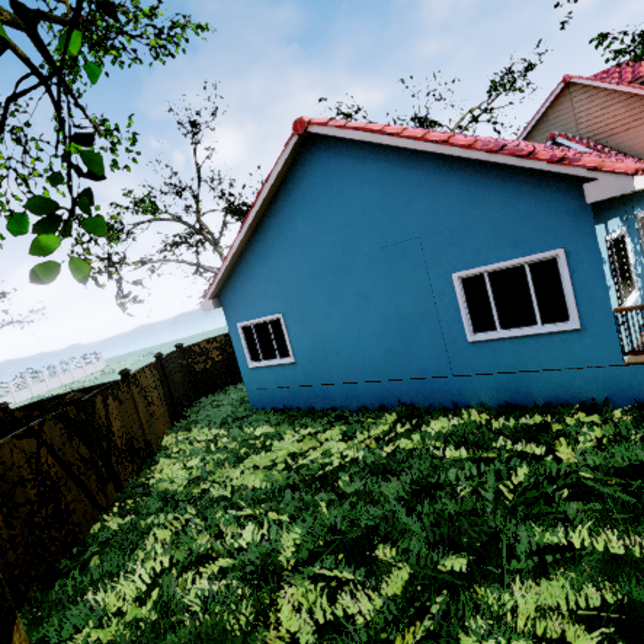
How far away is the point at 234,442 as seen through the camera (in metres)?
11.9

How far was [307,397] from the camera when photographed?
42.2 feet

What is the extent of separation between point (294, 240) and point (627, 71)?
65.1 ft

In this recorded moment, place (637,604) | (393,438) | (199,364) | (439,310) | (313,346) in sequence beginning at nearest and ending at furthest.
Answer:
(637,604) → (393,438) → (439,310) → (313,346) → (199,364)

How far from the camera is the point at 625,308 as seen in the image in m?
7.82

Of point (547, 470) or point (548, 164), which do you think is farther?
point (548, 164)

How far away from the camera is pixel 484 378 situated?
9.51 m

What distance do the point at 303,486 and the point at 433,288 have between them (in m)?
4.75

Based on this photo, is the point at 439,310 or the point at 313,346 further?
the point at 313,346

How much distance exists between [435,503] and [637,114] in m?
22.7

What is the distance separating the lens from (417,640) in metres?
4.27

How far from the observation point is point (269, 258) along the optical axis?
41.1 ft

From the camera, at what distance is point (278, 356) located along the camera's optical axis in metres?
13.2

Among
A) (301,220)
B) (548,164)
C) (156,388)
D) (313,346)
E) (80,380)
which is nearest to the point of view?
(548,164)

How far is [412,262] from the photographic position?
992 cm

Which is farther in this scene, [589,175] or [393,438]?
[393,438]

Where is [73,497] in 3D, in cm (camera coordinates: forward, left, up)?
(808, 451, -319)

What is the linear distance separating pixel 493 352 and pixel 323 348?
4331 mm

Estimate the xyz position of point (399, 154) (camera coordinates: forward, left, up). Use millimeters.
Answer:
(9561, -1521, 3347)

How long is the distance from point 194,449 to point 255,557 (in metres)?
6.51

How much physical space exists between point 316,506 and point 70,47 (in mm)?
6627

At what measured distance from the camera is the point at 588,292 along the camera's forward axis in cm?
804

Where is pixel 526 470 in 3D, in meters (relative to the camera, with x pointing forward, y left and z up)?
(6.75, -2.91, -2.12)
